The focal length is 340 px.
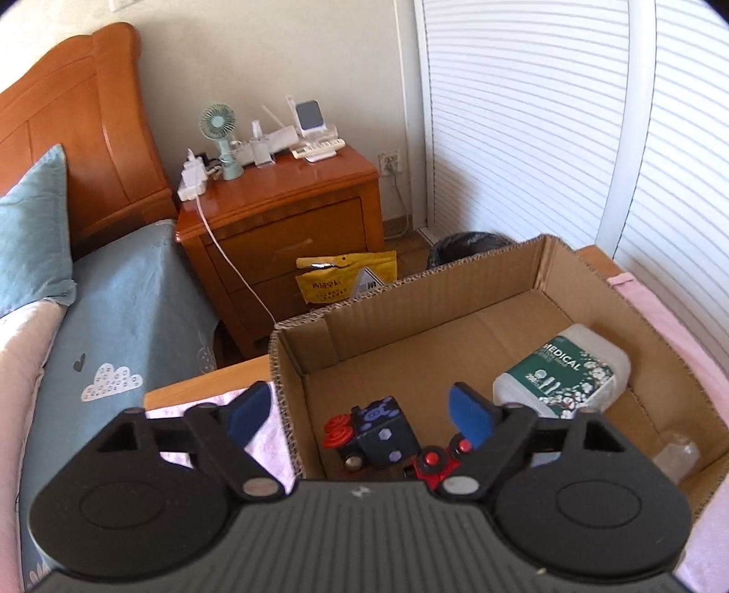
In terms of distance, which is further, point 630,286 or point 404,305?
point 630,286

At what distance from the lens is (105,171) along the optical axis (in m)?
0.636

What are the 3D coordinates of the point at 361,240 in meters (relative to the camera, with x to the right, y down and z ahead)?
(0.003, -0.166, 0.841)

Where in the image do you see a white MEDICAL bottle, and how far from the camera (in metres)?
(565, 374), 0.182 metres

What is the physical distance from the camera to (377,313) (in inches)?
10.03

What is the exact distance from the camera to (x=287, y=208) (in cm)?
70.6

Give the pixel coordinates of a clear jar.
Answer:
(679, 456)

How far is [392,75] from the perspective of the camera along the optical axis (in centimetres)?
93.1

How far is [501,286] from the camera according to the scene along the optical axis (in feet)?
0.934

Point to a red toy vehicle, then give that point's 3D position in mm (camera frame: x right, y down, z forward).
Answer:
[438,461], at (44, 87, 175)

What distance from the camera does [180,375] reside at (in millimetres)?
526

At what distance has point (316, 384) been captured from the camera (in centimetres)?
26.4

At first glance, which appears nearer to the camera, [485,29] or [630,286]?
[630,286]

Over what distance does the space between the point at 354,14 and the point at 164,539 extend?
3.860ft

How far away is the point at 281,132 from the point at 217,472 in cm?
100.5

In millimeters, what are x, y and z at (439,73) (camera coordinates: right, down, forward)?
(240, -709, 840)

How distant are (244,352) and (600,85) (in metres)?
1.065

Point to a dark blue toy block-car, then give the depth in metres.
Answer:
(383, 429), 0.198 metres

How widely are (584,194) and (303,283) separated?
0.676 metres

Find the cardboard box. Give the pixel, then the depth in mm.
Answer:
(479, 269), 262 mm

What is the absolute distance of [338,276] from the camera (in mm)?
817
